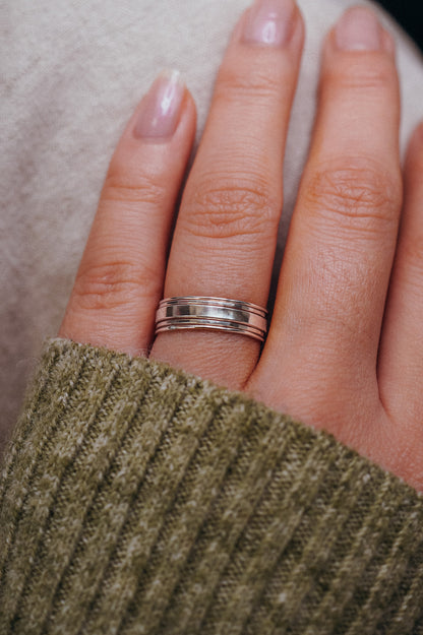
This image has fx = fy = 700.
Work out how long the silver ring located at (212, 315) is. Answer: 0.8 in.
